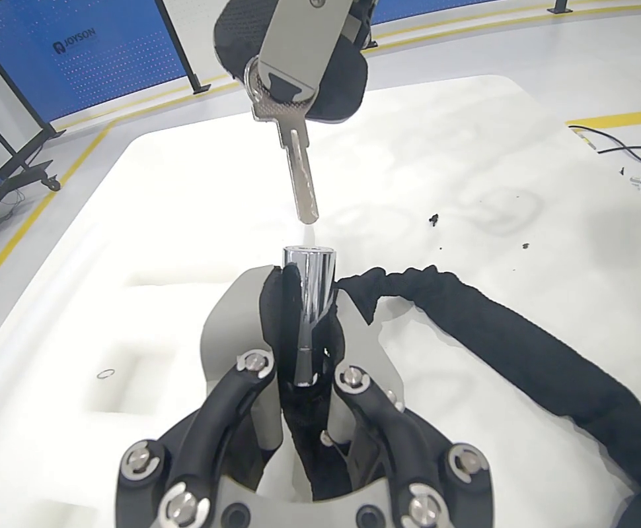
Question: The spot at (558, 510) or the spot at (448, 332): which one is nearer the camera?
Answer: spot at (558, 510)

Question: The spot at (407, 191) or the spot at (543, 278): which one is nearer the camera?
Answer: spot at (543, 278)

Question: The spot at (17, 323) or the spot at (318, 105): which one is nearer the camera?
Answer: spot at (318, 105)

